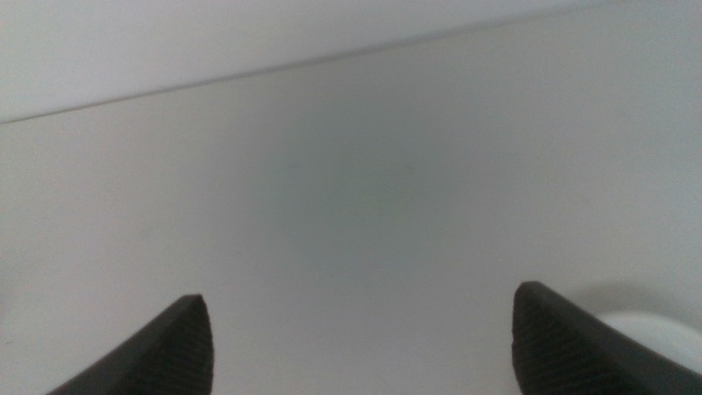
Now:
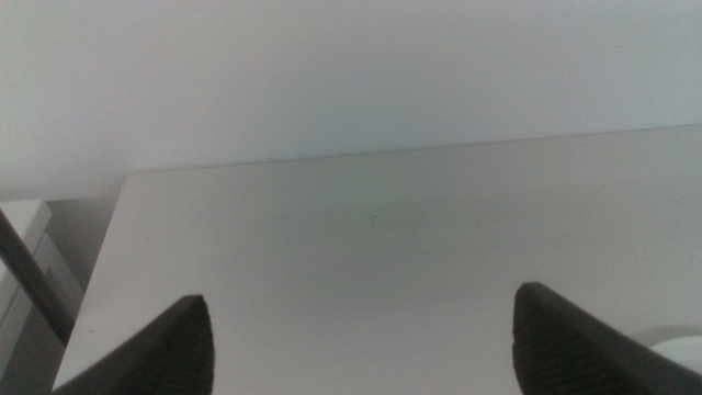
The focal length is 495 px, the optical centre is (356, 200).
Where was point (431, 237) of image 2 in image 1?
[366, 194]
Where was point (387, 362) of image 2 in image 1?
[322, 357]
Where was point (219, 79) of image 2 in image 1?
[83, 17]
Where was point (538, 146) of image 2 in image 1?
[490, 48]
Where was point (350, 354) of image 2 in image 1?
[285, 351]
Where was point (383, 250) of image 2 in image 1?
[315, 216]
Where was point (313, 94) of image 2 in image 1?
[210, 20]
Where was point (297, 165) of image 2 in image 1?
[211, 97]
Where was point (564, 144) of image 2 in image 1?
[520, 42]
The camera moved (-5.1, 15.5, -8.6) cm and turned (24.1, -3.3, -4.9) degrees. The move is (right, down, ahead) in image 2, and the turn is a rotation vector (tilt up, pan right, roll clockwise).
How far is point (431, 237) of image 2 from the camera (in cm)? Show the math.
Match in image 1: (366, 194)
Lens distortion: small
Corrected for the turn = (366, 194) rotated by (-24.1, 3.3, 4.9) degrees = (388, 417)
Parallax in y = 417 - 237 = 180 px
Pixels from centre = 417 - 200 = 217 px
Depth = (focal length · move down - pixels from centre · move ahead) / parallax = (495 · 15.5 - 217 · (-8.6)) / 180 = (7672.5 - (-1866.2)) / 180 = 9538.7 / 180 = 53.0 cm
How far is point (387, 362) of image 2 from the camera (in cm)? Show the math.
Match in image 1: (322, 357)
Lens distortion: small
Corrected for the turn = (322, 357) rotated by (-24.1, 3.3, 4.9) degrees = (318, 636)
Parallax in y = 636 - 362 = 274 px
Pixels from centre = 636 - 200 = 436 px
Depth = (focal length · move down - pixels from centre · move ahead) / parallax = (495 · 15.5 - 436 · (-8.6)) / 274 = (7672.5 - (-3749.6)) / 274 = 11422.1 / 274 = 41.7 cm
